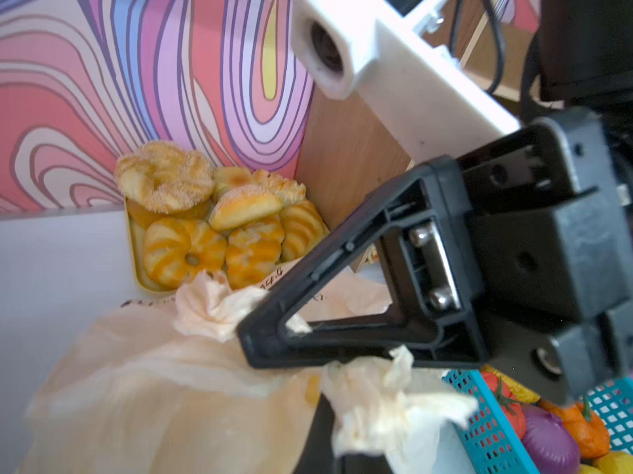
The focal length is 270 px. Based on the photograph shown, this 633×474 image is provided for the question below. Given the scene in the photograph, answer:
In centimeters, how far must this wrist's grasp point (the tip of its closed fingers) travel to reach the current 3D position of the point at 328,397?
1.8

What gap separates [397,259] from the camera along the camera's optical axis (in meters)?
0.09

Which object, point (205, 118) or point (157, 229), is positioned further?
point (205, 118)

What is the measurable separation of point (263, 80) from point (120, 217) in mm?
310

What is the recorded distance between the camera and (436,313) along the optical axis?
0.09 m

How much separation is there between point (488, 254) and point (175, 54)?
0.48 m

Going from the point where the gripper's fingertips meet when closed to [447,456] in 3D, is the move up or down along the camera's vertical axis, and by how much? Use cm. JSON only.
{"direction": "down", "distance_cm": 19.5}

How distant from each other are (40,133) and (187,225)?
215mm

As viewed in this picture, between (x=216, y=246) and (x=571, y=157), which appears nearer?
(x=571, y=157)

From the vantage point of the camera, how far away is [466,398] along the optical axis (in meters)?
0.08

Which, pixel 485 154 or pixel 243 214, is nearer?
pixel 485 154

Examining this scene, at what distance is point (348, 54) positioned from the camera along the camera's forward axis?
8.9 centimetres

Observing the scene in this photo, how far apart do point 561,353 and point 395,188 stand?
0.187ft

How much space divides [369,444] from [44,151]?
533mm

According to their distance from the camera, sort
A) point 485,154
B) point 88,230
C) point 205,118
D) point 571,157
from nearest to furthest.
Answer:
point 571,157, point 485,154, point 88,230, point 205,118

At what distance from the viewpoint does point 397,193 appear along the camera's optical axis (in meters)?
0.08

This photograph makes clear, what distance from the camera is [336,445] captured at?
6.2 centimetres

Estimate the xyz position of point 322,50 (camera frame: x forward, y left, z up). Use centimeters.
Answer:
(10.5, -0.3, 7.0)

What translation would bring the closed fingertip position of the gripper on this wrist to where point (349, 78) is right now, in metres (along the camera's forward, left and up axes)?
(0.002, -0.005, 0.105)

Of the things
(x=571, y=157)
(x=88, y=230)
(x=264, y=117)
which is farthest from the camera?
(x=264, y=117)

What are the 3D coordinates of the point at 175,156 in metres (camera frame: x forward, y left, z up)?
(0.422, 0.211, 0.115)

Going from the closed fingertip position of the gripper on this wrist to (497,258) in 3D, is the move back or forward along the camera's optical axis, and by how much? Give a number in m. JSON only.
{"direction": "back", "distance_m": 0.020}

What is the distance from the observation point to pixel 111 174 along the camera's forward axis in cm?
45.2

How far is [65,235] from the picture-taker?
1.301 feet

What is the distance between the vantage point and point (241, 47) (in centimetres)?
42.5

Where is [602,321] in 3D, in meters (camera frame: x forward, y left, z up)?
(0.058, -0.069, -0.019)

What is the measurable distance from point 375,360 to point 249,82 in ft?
1.60
